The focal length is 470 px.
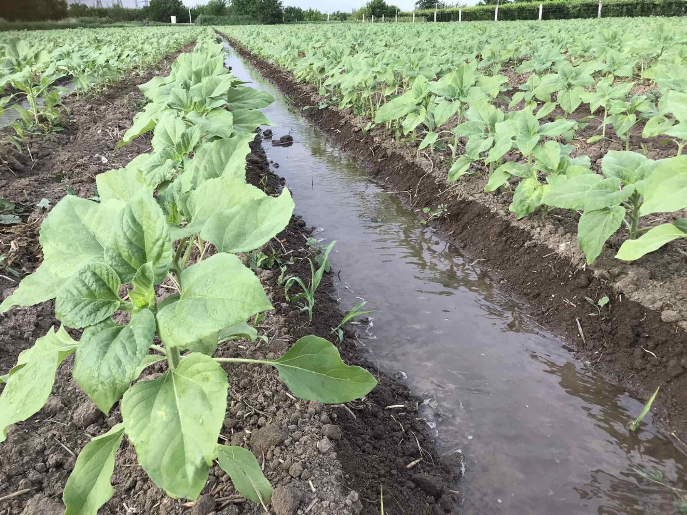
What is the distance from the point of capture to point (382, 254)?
4102mm

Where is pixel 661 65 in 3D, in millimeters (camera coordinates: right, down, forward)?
(3199, -1929, 4695)

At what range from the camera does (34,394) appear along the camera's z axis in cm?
124

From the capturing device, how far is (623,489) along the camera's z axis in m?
2.04

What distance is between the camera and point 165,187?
2.40 metres

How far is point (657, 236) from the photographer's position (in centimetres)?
229

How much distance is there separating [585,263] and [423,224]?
1723 millimetres

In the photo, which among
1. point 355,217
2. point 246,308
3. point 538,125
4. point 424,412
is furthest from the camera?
point 355,217

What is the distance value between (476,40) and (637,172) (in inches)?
415

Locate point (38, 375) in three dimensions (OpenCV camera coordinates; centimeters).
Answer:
(-83, 32, 126)

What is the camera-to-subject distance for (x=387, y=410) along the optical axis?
2391mm

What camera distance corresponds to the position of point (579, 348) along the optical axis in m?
2.86

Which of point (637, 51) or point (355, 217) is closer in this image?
point (355, 217)

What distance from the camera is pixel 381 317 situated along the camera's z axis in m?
3.26

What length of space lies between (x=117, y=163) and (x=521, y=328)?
407cm

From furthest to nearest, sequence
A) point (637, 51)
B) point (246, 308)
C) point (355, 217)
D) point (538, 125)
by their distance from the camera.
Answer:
1. point (637, 51)
2. point (355, 217)
3. point (538, 125)
4. point (246, 308)

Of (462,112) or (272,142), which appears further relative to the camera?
(272,142)

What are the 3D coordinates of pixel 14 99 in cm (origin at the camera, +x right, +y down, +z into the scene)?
(-713, -342, 1010)

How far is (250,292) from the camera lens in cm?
103

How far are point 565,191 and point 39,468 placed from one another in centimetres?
290

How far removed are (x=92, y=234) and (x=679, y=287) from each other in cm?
306

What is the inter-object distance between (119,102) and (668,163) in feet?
26.5

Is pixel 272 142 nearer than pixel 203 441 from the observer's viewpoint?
No
